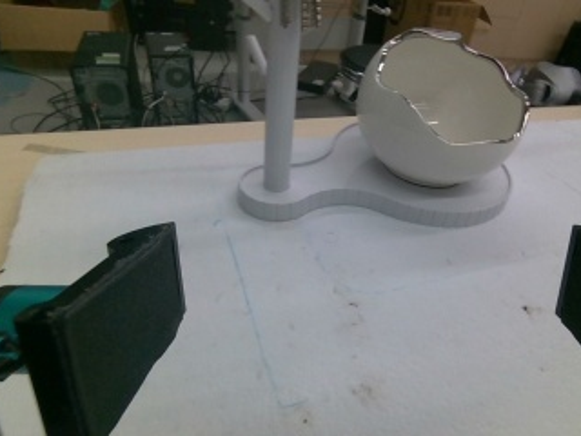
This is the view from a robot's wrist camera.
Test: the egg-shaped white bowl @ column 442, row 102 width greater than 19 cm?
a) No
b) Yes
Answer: a
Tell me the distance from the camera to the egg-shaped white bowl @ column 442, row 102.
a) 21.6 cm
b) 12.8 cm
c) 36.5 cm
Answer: c
